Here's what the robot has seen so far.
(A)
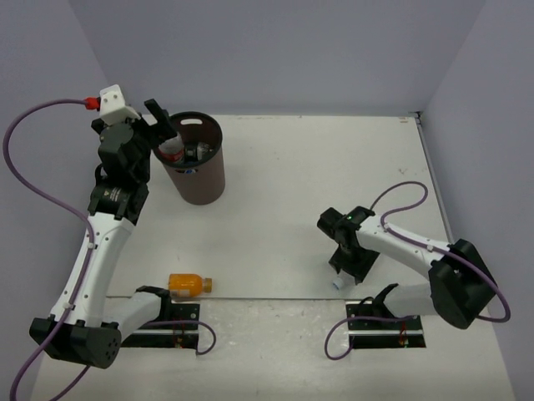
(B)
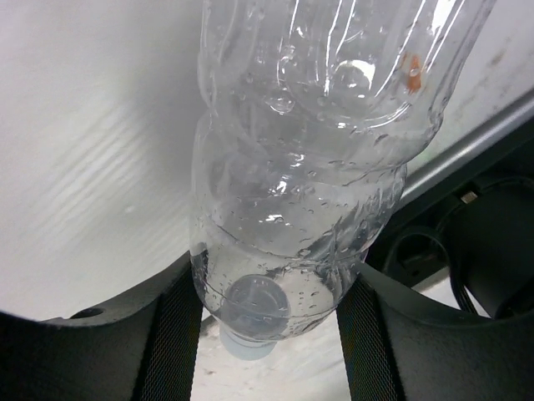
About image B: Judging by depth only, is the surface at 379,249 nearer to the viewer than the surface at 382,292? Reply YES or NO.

NO

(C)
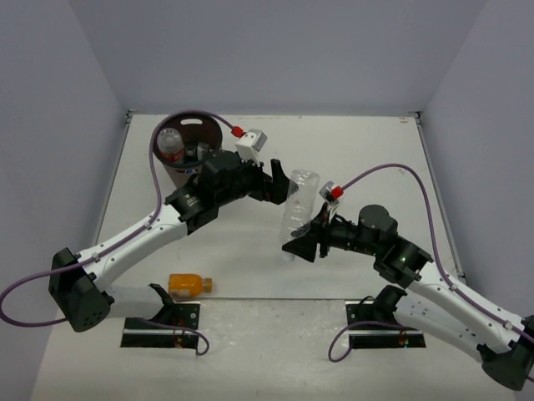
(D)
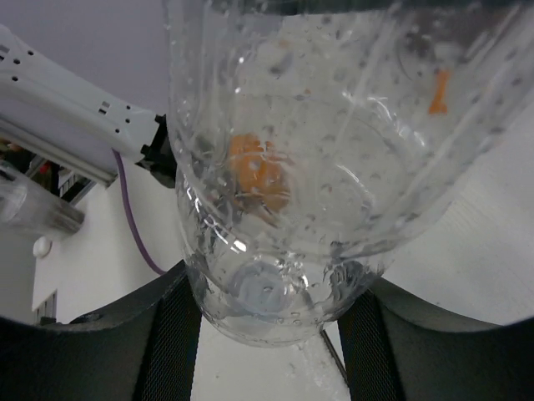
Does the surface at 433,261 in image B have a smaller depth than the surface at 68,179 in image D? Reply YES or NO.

YES

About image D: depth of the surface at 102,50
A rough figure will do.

~24 inches

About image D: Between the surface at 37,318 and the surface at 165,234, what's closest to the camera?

the surface at 165,234

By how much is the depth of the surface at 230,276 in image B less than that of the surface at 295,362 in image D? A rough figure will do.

10 inches

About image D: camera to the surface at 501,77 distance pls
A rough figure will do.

~9 inches

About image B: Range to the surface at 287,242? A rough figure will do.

~4 inches

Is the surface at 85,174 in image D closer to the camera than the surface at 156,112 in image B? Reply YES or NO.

NO

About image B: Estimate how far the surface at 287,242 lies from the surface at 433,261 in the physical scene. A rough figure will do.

~7 inches

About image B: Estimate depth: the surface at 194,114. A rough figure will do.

~5 inches

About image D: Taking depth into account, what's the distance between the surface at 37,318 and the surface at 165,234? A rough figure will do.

~17 inches

